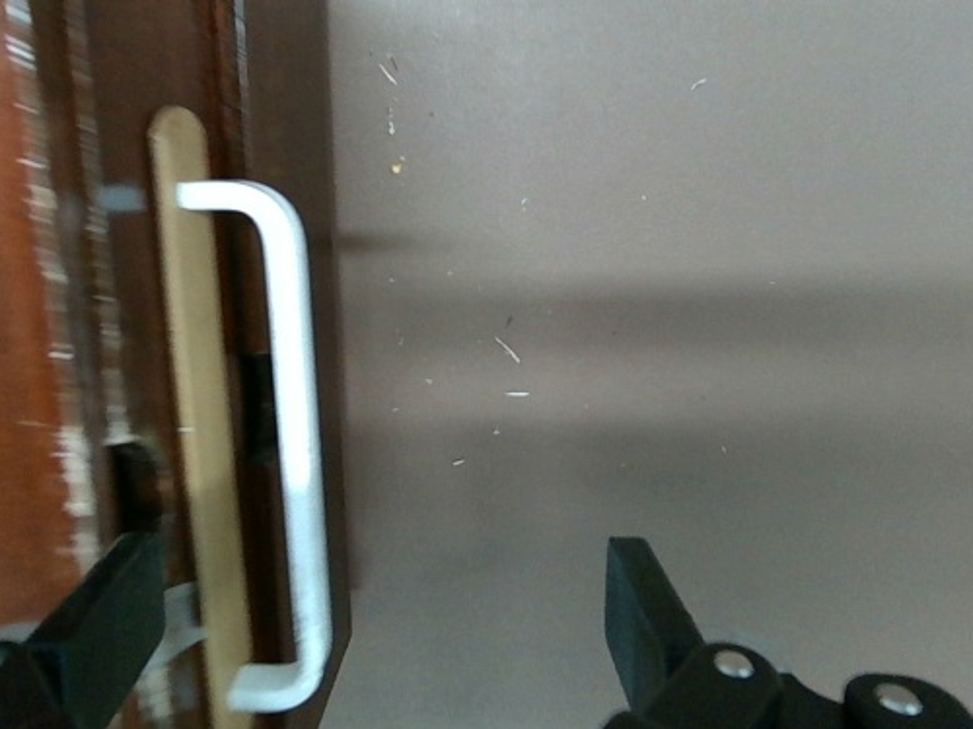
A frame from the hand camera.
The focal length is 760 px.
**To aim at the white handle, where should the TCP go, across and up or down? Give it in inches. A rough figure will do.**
left: 2 inches / down: 3 inches

